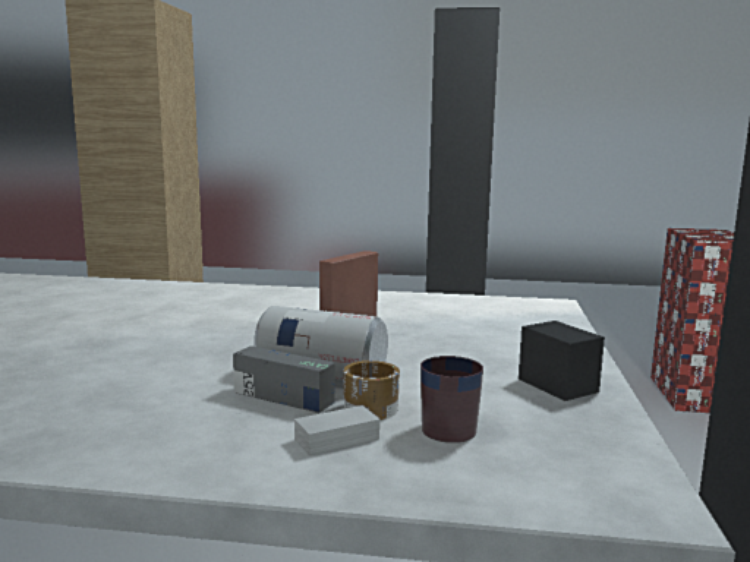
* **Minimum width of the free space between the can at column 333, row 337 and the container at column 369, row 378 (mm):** 11
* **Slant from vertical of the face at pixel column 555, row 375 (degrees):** 0
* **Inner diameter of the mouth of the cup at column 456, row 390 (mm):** 49
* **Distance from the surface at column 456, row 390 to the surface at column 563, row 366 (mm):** 146
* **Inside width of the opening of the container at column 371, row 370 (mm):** 41
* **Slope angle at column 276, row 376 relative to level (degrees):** 90
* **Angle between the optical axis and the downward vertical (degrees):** 77
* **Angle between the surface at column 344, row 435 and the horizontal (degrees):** 89
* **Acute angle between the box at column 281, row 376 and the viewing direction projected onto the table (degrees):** 62
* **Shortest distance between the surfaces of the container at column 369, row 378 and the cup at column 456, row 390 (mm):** 27
